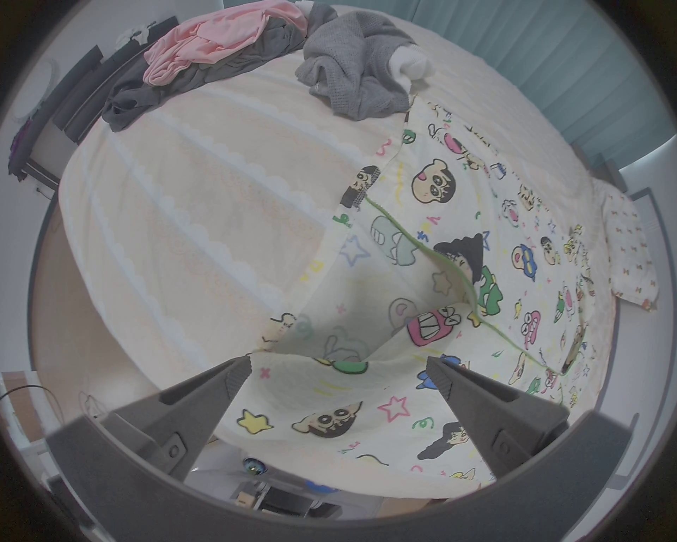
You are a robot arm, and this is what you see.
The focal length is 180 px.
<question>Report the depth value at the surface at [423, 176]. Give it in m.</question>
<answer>0.146</answer>
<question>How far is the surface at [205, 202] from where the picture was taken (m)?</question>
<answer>0.140</answer>
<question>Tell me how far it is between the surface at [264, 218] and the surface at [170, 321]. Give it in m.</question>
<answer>0.121</answer>
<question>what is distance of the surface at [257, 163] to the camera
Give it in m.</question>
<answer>0.152</answer>
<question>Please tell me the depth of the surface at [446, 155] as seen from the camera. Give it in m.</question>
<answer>0.145</answer>
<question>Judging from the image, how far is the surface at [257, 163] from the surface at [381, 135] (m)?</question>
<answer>0.137</answer>
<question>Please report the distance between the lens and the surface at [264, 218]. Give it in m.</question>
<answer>0.144</answer>
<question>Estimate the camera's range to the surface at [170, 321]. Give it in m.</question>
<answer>0.119</answer>
